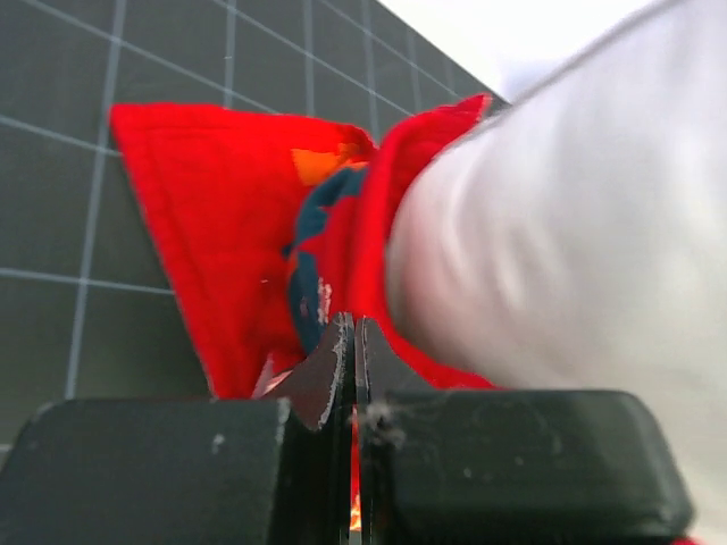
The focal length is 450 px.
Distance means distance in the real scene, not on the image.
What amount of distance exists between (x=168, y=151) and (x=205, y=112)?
0.198ft

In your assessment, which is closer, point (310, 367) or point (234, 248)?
point (310, 367)

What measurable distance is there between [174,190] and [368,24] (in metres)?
0.444

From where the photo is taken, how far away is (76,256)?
0.312m

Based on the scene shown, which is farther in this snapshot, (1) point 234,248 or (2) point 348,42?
(2) point 348,42

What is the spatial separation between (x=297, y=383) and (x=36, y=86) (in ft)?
1.183

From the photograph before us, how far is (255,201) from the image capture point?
16.67 inches

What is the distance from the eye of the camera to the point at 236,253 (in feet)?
1.297

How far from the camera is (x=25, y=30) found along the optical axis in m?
0.326

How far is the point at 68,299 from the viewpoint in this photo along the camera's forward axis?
302mm

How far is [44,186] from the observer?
30.9 centimetres

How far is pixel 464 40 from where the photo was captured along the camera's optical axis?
31.68 inches

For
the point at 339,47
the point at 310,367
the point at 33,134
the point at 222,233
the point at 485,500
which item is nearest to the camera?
the point at 485,500

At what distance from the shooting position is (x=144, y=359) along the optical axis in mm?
326

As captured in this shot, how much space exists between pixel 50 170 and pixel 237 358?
193 mm

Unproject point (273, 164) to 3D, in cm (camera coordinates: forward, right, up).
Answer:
(45.0, -9.2, 11.2)

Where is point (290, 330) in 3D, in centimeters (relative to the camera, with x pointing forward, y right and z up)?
(38.8, -6.5, -4.9)
